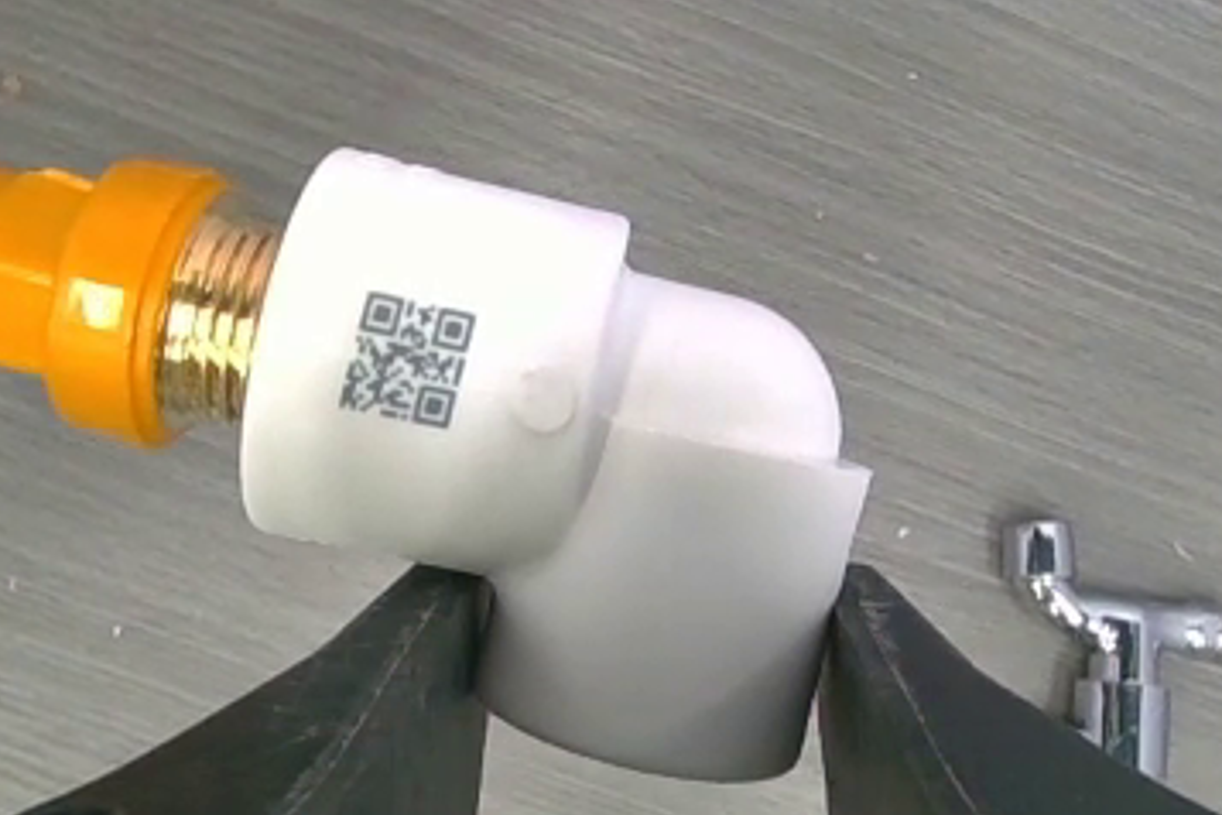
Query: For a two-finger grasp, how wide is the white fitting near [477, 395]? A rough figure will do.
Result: 57 millimetres.
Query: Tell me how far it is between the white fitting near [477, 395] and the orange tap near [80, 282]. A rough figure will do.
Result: 39 millimetres.
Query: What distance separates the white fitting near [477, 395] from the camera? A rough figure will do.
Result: 115 millimetres.
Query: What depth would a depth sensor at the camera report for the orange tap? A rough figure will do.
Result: 121 millimetres.
